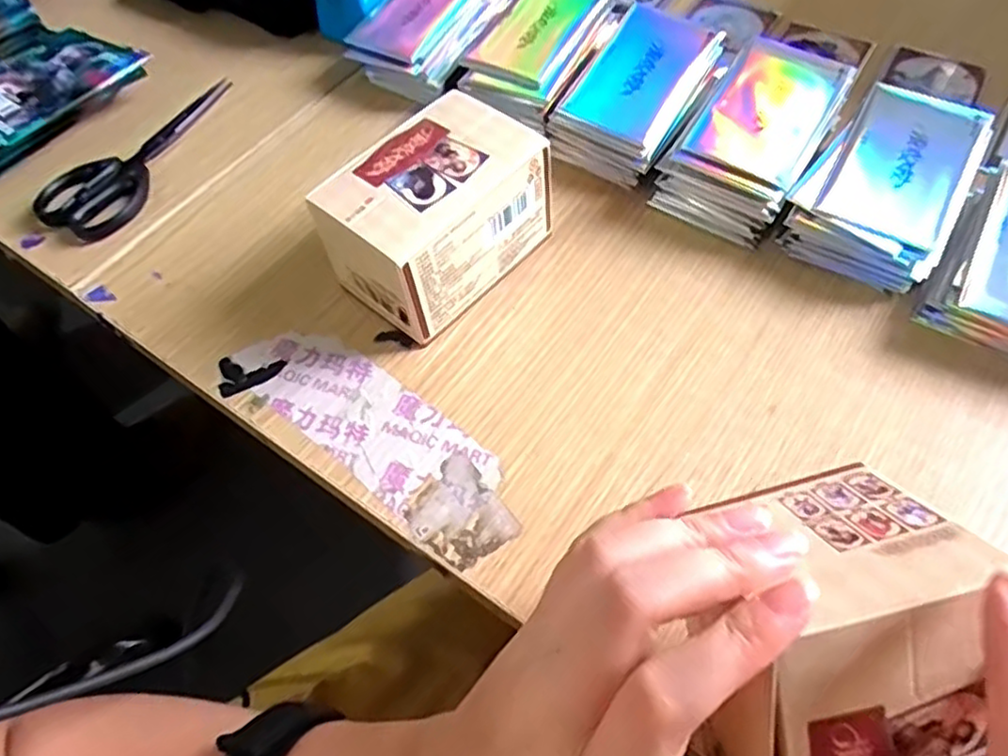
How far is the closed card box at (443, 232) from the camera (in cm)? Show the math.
Endpoints: (343, 287), (529, 127)
Physical size ≈ 12.6 cm
Apparent size = √((529 − 343)² + (287 − 127)²) = 245 px
Focal length ≈ 690 px
Depth = focal length × physical size ÷ apparent size = 690 × 12.6 ÷ 245 = 35.5 cm
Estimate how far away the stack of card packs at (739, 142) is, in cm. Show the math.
Endpoints: (802, 49), (695, 226)
Physical size ≈ 11.5 cm
Apparent size = √((802 − 695)² + (226 − 49)²) = 207 px
Depth = focal length × physical size ÷ apparent size = 690 × 11.5 ÷ 207 = 38.3 cm
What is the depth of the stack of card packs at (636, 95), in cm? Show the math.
Endpoints: (685, 19), (580, 167)
Physical size ≈ 10.8 cm
Apparent size = √((685 − 580)² + (167 − 19)²) = 181 px
Depth = focal length × physical size ÷ apparent size = 690 × 10.8 ÷ 181 = 41.2 cm
